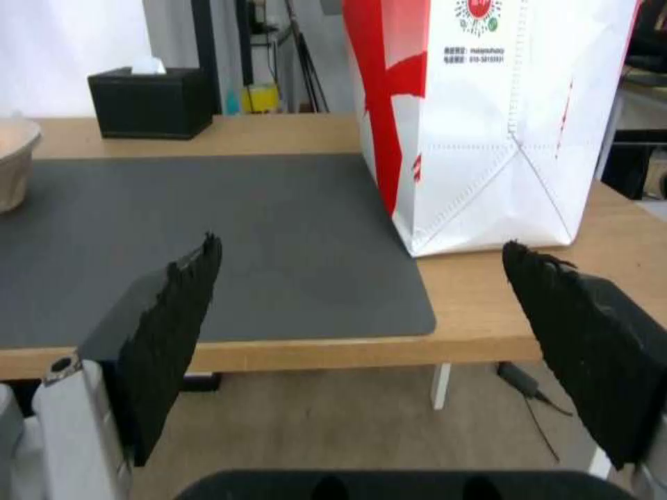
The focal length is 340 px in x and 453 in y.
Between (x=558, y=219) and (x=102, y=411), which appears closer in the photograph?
(x=102, y=411)

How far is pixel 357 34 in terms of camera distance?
15.25 inches

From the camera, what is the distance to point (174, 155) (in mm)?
639

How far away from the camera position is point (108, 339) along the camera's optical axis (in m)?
0.075

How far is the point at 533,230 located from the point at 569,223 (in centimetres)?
4.4

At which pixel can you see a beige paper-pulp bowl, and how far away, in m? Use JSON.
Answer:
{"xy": [12, 162], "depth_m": 0.425}

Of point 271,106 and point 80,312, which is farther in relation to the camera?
point 271,106

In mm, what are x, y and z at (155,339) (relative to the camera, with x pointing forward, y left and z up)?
(84, 45, -17)

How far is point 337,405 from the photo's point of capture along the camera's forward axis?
1253mm

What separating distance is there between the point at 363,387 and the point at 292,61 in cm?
226.3

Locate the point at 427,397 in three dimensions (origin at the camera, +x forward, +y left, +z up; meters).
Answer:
(1.288, -0.355, -0.424)

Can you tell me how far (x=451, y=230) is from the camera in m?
0.376

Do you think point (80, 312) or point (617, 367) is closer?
point (617, 367)

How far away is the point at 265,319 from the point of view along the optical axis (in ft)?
1.067

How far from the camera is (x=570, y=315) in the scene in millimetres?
93

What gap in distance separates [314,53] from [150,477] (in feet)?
9.160

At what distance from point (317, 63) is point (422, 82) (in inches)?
119.18

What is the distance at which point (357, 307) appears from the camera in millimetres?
339
